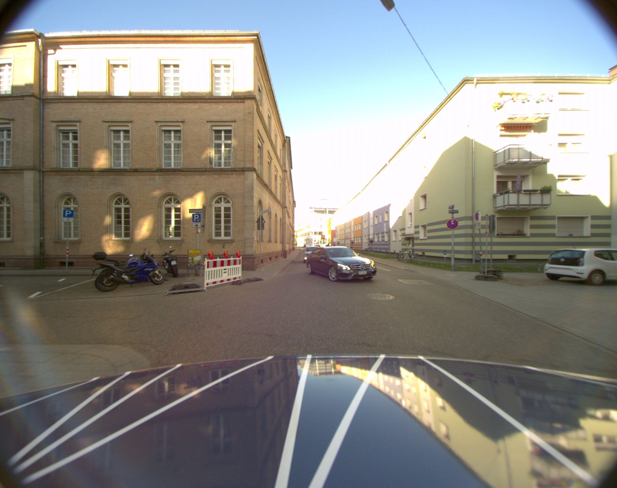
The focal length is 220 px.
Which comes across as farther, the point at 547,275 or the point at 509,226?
the point at 509,226

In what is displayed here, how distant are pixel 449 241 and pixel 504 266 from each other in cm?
352

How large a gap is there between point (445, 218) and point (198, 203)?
17.2 meters

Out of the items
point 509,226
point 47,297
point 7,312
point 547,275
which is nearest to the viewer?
point 7,312

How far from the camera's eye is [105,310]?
5638 millimetres

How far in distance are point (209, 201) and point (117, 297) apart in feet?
23.1

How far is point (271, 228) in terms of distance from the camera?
18258 mm

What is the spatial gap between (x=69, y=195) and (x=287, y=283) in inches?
562

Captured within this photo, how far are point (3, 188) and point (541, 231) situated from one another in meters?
32.8

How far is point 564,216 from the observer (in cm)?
1415

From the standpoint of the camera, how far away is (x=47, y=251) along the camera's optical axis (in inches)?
502

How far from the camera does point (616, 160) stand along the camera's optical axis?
13.8 m

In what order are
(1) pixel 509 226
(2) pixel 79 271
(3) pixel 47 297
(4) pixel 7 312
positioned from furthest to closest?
(1) pixel 509 226 → (2) pixel 79 271 → (3) pixel 47 297 → (4) pixel 7 312

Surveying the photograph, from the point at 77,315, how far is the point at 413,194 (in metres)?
24.0

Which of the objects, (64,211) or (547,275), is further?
(64,211)

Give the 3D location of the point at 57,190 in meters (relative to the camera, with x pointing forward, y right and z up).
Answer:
(12.71, -14.81, 3.25)

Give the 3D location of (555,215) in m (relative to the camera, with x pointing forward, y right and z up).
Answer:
(14.18, 16.07, 2.01)

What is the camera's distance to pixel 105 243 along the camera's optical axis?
12.7 m

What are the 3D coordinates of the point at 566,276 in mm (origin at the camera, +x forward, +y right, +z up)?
(9024, 10679, -1231)

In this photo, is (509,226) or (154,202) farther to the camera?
(509,226)

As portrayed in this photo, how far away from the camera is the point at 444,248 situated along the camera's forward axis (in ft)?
54.5

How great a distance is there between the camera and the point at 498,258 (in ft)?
46.6

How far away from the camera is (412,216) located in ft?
72.4
